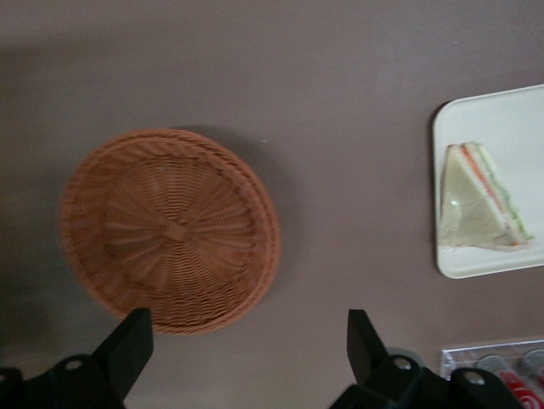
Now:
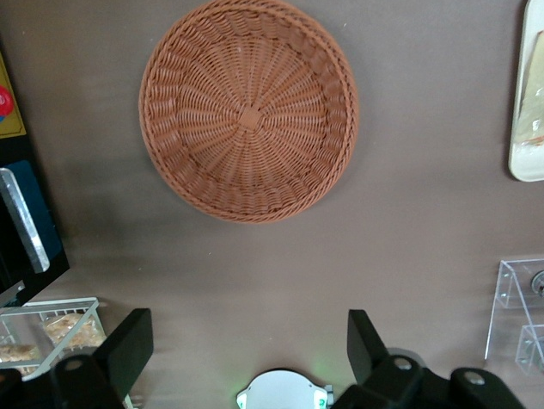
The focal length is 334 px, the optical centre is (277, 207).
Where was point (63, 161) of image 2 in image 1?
out of view
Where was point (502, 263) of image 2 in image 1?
[443, 352]
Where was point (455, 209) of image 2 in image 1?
[391, 304]
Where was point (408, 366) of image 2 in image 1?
on the gripper
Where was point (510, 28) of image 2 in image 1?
[421, 142]
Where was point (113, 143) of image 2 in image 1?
[40, 255]
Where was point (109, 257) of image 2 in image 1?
[43, 365]
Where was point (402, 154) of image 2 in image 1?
[333, 256]
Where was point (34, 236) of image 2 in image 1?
out of view
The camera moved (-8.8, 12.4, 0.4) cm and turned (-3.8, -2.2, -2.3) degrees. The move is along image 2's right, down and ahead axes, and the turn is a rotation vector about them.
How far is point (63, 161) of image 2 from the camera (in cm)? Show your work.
Match in image 1: out of view, so can't triangulate
Depth ≈ 53.2 cm
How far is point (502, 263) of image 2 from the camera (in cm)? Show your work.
Match in image 1: (443, 352)
Lens distortion: small
Corrected for the turn = (443, 352) rotated by (3.8, 2.2, 2.3) degrees = (449, 336)
Disparity in y = 336 − 263 = 73 px
Pixels from centre = 336 − 207 = 129 px
Depth = (focal length × move down − pixels from centre × move ahead) / disparity = (334 × 12.4 − 129 × 0.4) / 73 = (4141.6 − 51.6) / 73 = 4090 / 73 = 56.0 cm
